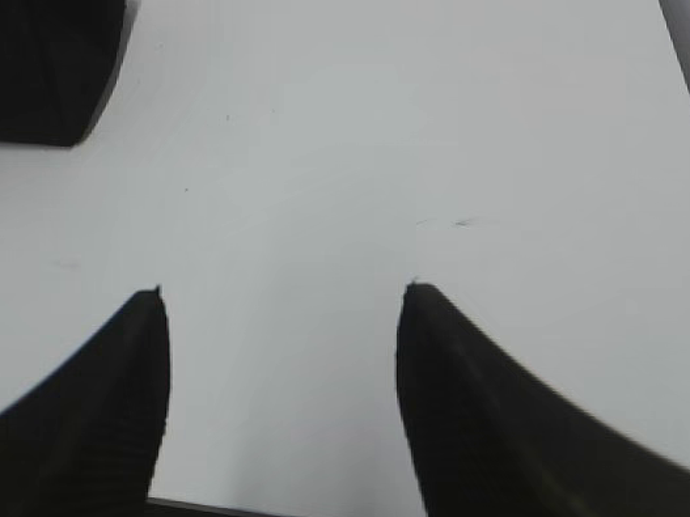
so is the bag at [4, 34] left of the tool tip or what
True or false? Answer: true
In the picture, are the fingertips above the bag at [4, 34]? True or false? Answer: false
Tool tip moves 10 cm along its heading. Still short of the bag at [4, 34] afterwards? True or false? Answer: true
